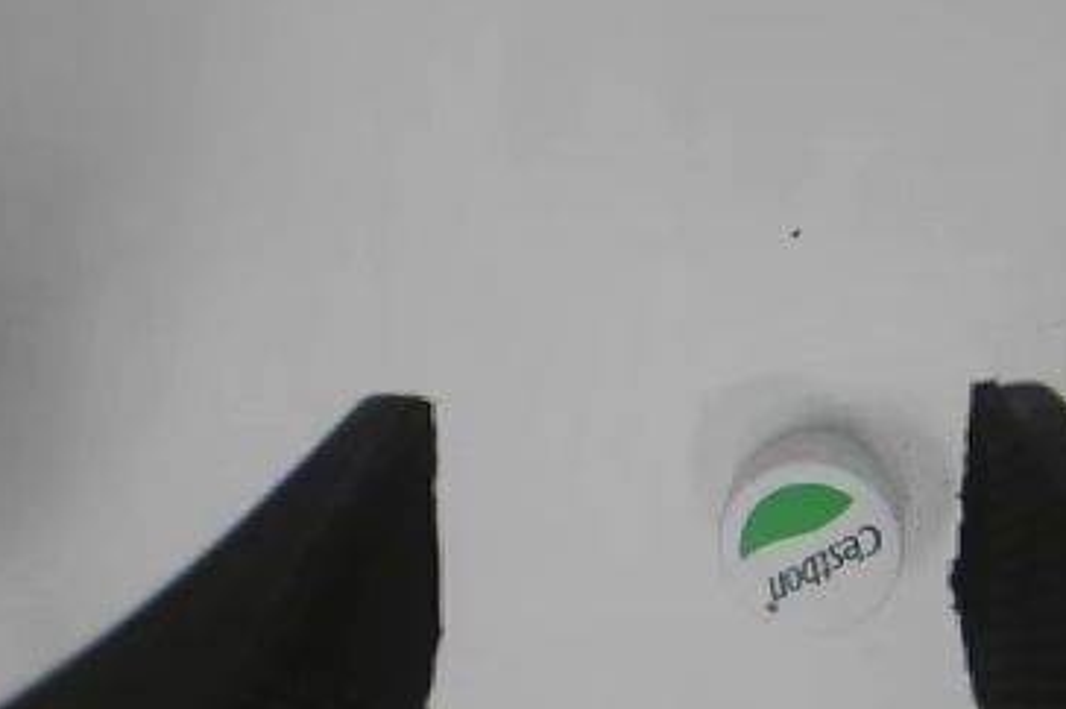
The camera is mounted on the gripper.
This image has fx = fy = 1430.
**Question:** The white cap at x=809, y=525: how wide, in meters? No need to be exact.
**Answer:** Maybe 0.03 meters.

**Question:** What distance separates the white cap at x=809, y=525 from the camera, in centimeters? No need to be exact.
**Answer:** 24 centimeters or so.

